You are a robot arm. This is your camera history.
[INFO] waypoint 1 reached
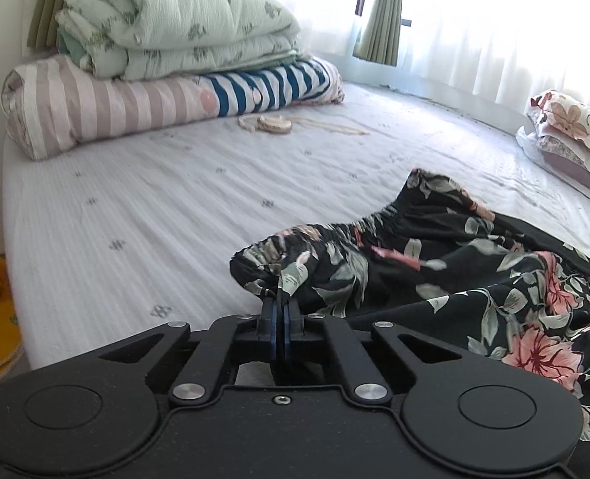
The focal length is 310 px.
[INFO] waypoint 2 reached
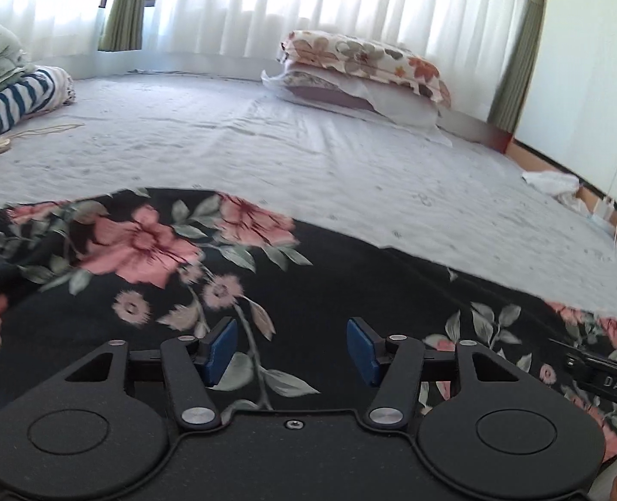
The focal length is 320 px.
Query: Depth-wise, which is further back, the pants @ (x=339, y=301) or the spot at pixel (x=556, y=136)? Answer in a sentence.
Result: Of the pants @ (x=339, y=301) and the spot at pixel (x=556, y=136), the one farther from the camera is the spot at pixel (x=556, y=136).
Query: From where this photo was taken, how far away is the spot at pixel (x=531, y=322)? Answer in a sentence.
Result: From the viewpoint of this photo, the spot at pixel (x=531, y=322) is 11.2 inches away.
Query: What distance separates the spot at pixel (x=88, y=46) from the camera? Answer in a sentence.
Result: In this image, the depth of the spot at pixel (x=88, y=46) is roughly 41.7 inches.
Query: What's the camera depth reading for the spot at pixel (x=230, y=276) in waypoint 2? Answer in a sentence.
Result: The spot at pixel (x=230, y=276) in waypoint 2 has a depth from the camera of 8.9 inches.
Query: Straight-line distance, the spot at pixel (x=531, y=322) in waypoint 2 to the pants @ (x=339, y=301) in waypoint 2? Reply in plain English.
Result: Straight-line distance, the spot at pixel (x=531, y=322) in waypoint 2 to the pants @ (x=339, y=301) in waypoint 2: 9.0 inches.
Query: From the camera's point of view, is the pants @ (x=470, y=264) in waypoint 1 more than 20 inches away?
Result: Nope
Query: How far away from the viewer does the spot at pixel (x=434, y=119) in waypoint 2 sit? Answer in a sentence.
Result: In camera coordinates, the spot at pixel (x=434, y=119) in waypoint 2 has a depth of 46.5 inches.
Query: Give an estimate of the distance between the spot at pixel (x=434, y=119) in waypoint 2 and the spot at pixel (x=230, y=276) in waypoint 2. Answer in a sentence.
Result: distance from the spot at pixel (x=434, y=119) in waypoint 2 to the spot at pixel (x=230, y=276) in waypoint 2 is roughly 49.4 inches
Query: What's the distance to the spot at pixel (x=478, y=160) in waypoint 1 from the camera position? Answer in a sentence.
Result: As far as I can tell, the spot at pixel (x=478, y=160) in waypoint 1 is 25.3 inches from the camera.
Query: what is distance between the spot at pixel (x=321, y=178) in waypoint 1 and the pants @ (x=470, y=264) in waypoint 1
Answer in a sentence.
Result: A straight line from the spot at pixel (x=321, y=178) in waypoint 1 to the pants @ (x=470, y=264) in waypoint 1 would be 8.7 inches long.
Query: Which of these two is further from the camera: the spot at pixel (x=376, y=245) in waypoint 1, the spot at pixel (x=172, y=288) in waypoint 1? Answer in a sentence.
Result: Measured from the camera, the farther of the spot at pixel (x=376, y=245) in waypoint 1 and the spot at pixel (x=172, y=288) in waypoint 1 is the spot at pixel (x=376, y=245) in waypoint 1.
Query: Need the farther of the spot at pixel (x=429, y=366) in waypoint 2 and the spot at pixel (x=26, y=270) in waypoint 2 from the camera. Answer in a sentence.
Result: Of the spot at pixel (x=429, y=366) in waypoint 2 and the spot at pixel (x=26, y=270) in waypoint 2, the more remote from the camera is the spot at pixel (x=26, y=270) in waypoint 2.
